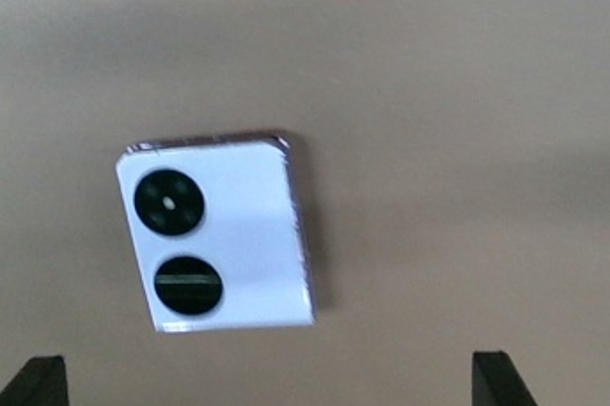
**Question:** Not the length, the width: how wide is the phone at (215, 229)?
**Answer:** 0.074m

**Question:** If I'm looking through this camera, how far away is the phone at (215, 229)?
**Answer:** 0.287m

